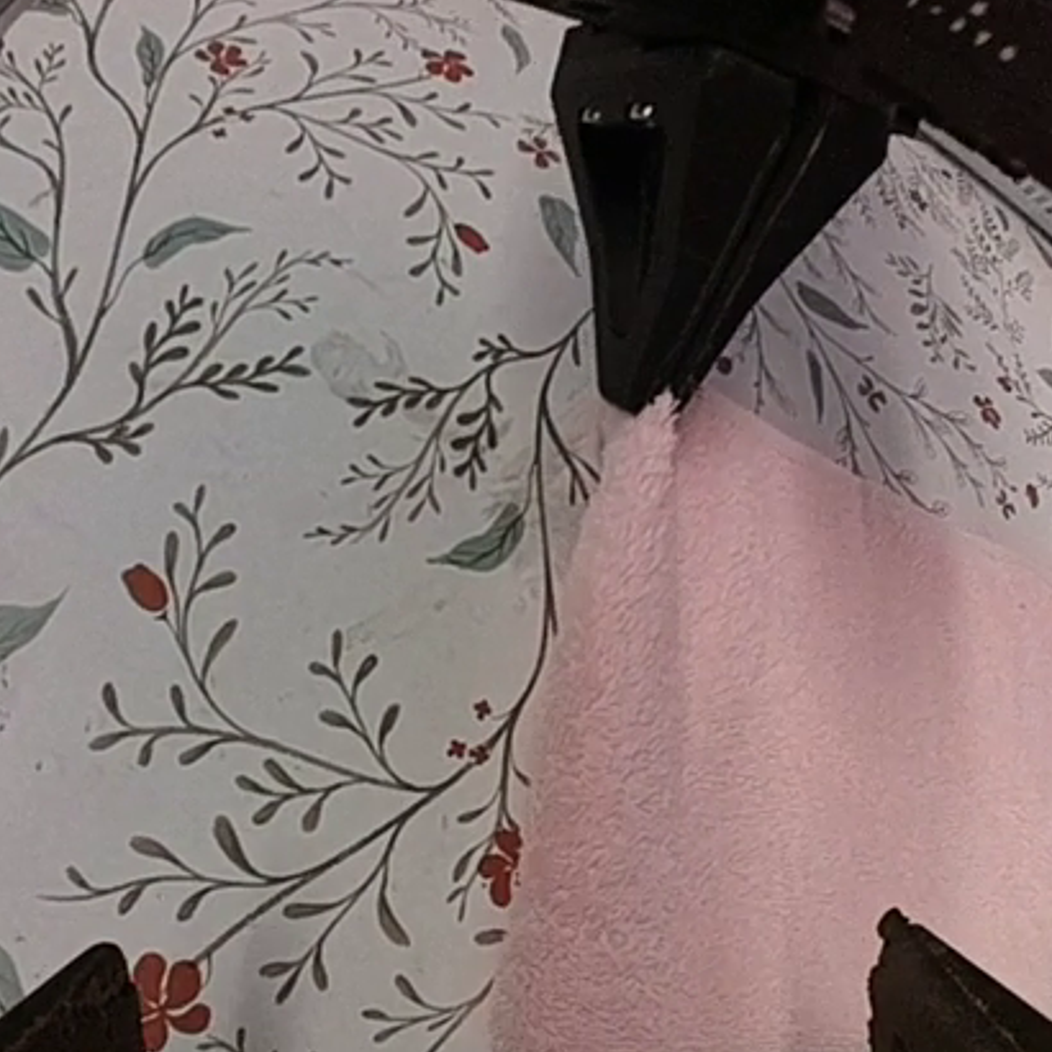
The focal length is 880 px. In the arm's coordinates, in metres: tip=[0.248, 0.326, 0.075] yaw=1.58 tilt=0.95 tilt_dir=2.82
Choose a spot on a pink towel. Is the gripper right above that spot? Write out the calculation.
Pink towel: pixel (827, 714)
Where the gripper would land: (359, 973)
Gap right in the image ~ 0.113 m
Gap up in the image ~ 0.055 m
Image right, in the arm's axes = (cos(yaw), sin(yaw)) = (cos(1.58), sin(1.58)) = (-0.009, 1.000)
Image up, in the arm's axes = (-sin(yaw), cos(yaw)) = (-1.000, -0.009)
Move = gap right * image right + gap up * image up = 0.113 * (-0.009, 1.000) + 0.055 * (-1.000, -0.009) = (-0.056, 0.113) m
Target = tip + move = (0.248, 0.326) + (-0.056, 0.113) = (0.192, 0.439) m
Distance to move = sqrt((-0.056)**2 + 0.113**2) = 0.126 m
Lined up (within 0.02 m)? 0.126 >= 0.02, so no
